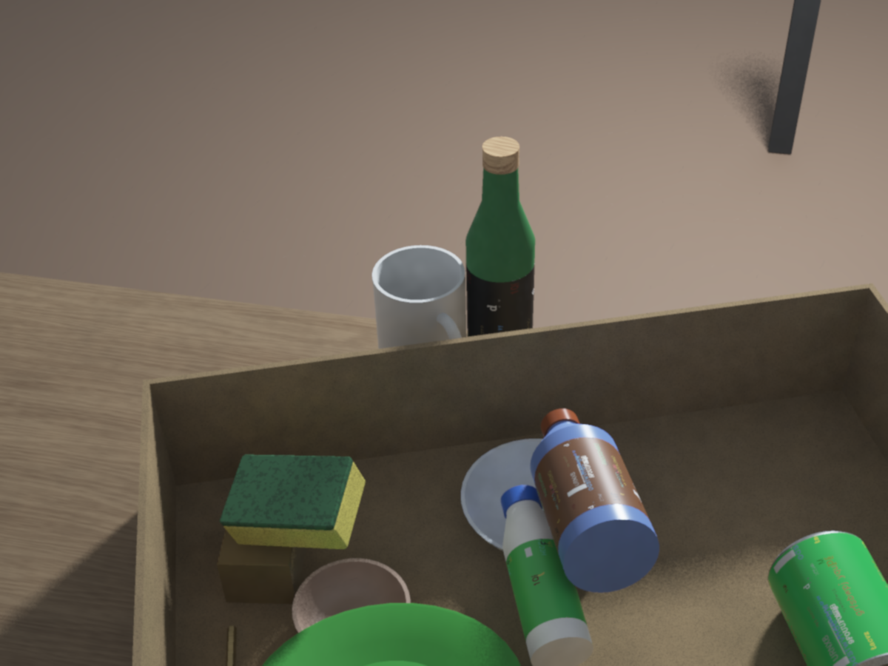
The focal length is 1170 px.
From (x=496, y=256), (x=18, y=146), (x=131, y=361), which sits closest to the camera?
(x=496, y=256)

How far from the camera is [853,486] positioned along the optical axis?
37.82 inches

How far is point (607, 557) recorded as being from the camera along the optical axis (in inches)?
31.41

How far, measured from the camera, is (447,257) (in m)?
1.04

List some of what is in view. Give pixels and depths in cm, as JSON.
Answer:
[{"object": "bottle", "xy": [591, 505], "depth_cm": 79.4}, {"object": "mug", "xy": [417, 283], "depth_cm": 107.0}]

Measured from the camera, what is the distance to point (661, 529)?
0.93m

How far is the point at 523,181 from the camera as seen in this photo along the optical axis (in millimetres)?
2815

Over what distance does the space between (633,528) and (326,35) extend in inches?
112.77

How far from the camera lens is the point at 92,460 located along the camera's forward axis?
3.316 ft

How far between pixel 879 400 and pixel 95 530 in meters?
0.66

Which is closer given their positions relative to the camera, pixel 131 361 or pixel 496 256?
pixel 496 256

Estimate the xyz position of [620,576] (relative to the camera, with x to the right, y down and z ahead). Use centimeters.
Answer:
(12.2, 16.8, 80.9)

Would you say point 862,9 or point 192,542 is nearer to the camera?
point 192,542

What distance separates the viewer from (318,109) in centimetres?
310.6

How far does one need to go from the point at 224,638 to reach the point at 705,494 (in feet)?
1.31

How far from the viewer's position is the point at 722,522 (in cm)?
93.5

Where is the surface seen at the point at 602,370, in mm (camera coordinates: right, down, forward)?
(133, 31, 980)

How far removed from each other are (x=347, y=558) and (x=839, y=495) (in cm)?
40.2
